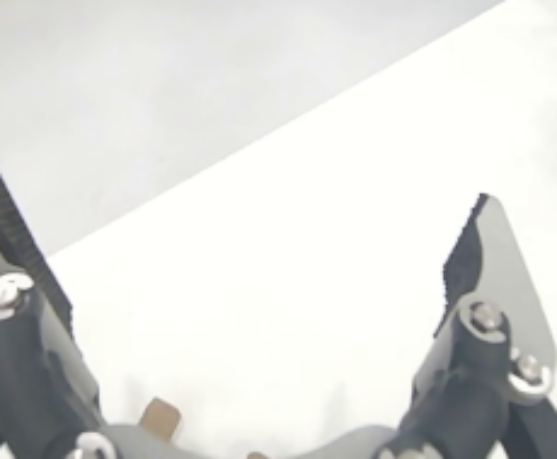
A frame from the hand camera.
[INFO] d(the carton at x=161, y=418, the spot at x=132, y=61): 132 centimeters
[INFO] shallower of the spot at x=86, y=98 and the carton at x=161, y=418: the carton at x=161, y=418
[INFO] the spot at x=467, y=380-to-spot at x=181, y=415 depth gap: 17 centimeters
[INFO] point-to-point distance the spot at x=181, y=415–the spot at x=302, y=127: 26 centimeters
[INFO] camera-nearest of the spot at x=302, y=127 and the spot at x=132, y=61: the spot at x=302, y=127
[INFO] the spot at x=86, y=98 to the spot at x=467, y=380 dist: 135 centimeters
